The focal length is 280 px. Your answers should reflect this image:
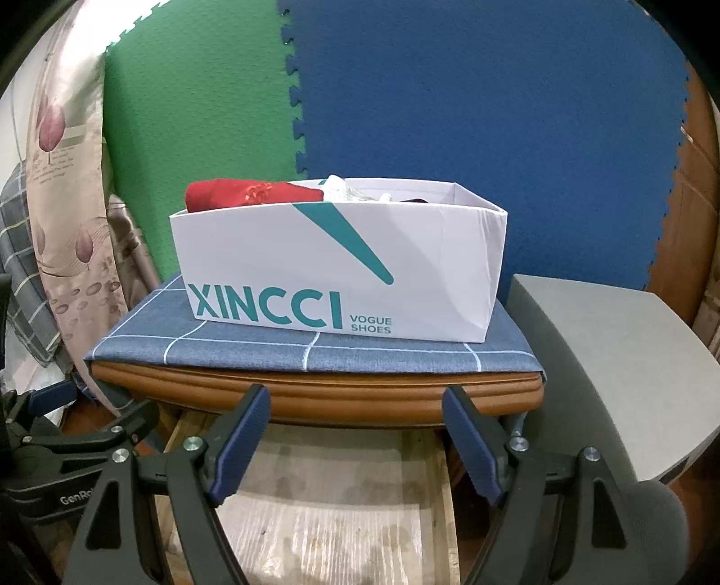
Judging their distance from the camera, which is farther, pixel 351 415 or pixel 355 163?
pixel 355 163

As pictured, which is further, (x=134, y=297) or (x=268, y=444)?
(x=134, y=297)

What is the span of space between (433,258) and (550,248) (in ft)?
1.652

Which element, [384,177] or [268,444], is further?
[384,177]

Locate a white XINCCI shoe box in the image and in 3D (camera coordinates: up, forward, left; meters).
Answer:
(342, 275), at (0.026, 0.205, 0.009)

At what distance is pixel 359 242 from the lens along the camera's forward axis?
189 mm

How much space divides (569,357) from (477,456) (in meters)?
0.274

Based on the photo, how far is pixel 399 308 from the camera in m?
0.212

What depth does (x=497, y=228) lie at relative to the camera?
171 mm

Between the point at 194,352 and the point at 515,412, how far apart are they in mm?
264

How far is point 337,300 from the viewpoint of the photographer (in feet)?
0.718

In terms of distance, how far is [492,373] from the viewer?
18.8 centimetres

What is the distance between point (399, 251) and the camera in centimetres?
18.8

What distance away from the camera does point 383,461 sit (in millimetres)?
344

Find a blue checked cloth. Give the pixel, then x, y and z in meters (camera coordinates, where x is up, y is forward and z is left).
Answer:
(252, 356), at (-0.035, 0.191, 0.075)

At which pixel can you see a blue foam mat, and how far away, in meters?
[495, 113], 0.374 meters

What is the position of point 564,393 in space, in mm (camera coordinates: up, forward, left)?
(-100, 248, -250)

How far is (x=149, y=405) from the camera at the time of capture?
5.04 inches

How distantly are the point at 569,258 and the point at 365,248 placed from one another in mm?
586

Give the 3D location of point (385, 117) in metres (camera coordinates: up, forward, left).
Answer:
(0.361, 0.425, -0.058)

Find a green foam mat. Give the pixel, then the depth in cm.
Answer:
[198,113], 44.1 cm
